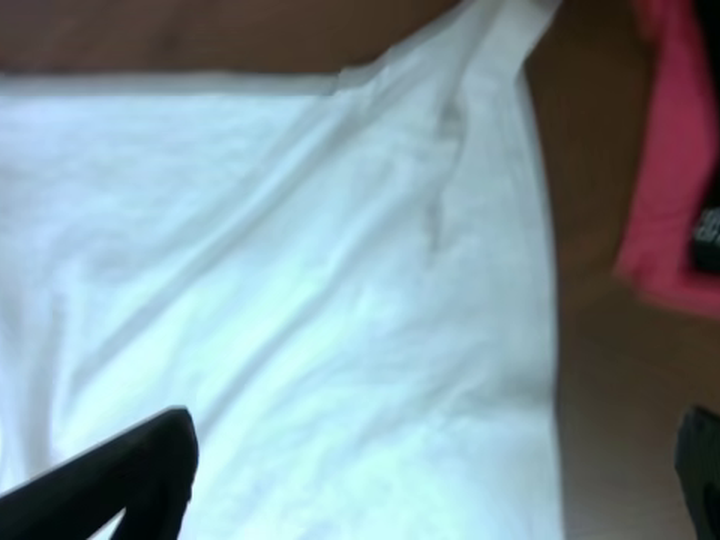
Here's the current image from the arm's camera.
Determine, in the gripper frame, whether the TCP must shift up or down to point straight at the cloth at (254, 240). down
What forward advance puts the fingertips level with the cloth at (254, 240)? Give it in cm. about 24.6 centimeters
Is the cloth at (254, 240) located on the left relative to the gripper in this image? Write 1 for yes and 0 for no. 1
